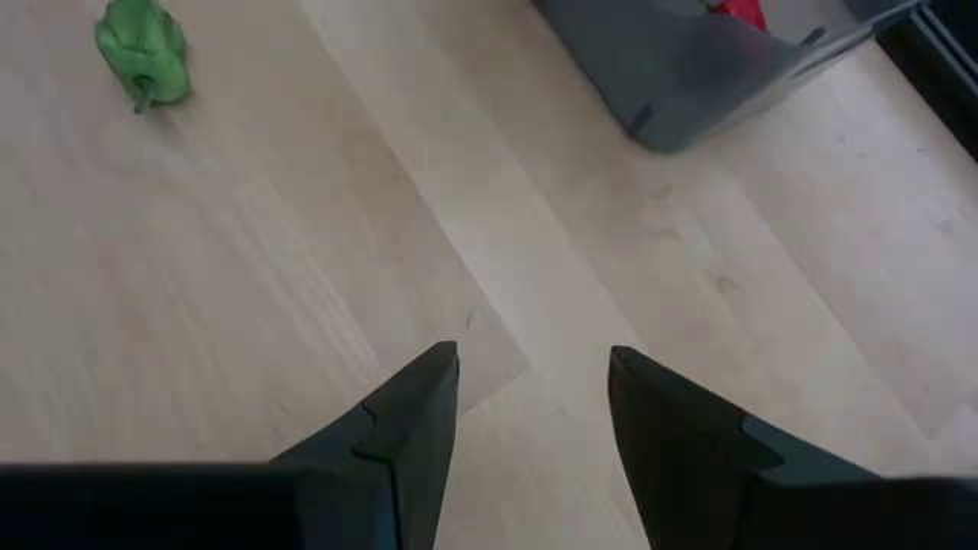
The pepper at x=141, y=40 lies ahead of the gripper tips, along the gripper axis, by 3.7 inches.
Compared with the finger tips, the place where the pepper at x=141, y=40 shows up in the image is higher.
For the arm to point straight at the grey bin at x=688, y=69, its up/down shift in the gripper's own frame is 2.5 inches up.
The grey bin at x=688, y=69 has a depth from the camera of 7.2 inches.
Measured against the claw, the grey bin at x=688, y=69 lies right.
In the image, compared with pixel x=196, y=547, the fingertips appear higher.
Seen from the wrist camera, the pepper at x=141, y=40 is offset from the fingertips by 5.3 inches to the left.
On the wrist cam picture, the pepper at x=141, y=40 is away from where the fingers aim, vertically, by 2.9 inches up.
